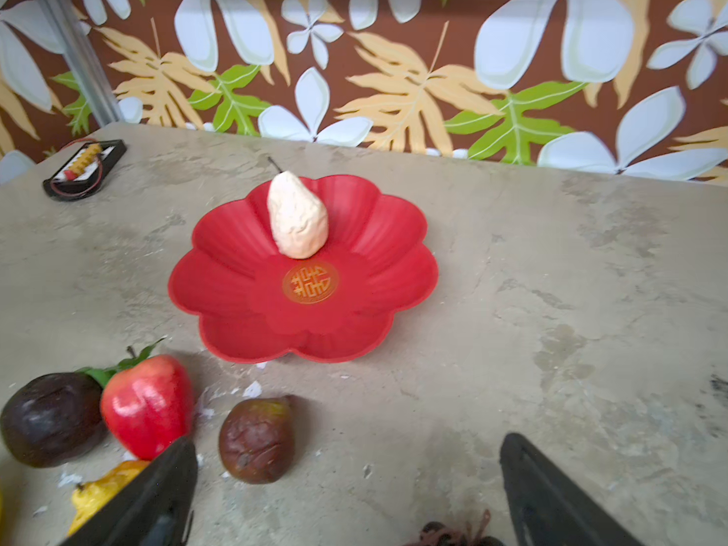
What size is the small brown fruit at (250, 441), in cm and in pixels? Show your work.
Actual span ≈ 5.0 cm
Edge pixels: (218, 442), (293, 440)
Span in pixels = √((293 - 218)² + (442 - 440)²) = 75 px
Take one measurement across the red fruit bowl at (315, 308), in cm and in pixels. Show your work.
Actual span ≈ 24.5 cm
Edge pixels: (169, 282), (435, 260)
Span in pixels = √((435 - 169)² + (282 - 260)²) = 267 px
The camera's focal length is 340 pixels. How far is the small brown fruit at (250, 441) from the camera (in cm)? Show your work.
Distance = focal length × actual span / span in pixels = 340 × 5.0 / 75 = 22.7 cm
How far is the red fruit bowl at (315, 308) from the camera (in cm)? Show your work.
Distance = focal length × actual span / span in pixels = 340 × 24.5 / 267 = 31.2 cm
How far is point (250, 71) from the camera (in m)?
0.595
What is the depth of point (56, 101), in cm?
64.8
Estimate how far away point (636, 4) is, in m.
0.395
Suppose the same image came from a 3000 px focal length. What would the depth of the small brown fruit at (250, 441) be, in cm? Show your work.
Distance = focal length × actual span / span in pixels = 3000 × 5.0 / 75 = 200.0 cm
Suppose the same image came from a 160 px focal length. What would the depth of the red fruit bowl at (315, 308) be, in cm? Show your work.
Distance = focal length × actual span / span in pixels = 160 × 24.5 / 267 = 14.7 cm
